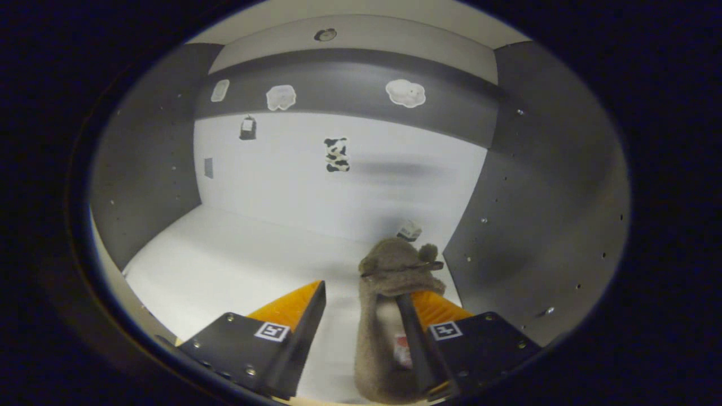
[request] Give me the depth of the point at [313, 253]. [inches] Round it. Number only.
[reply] 10
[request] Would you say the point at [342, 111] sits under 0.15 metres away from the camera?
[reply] no
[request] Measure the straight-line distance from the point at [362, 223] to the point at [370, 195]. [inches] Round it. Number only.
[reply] 2
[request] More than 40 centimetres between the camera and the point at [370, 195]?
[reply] no
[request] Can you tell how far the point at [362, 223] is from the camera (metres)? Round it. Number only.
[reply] 0.27
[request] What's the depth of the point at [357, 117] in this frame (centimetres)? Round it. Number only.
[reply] 20
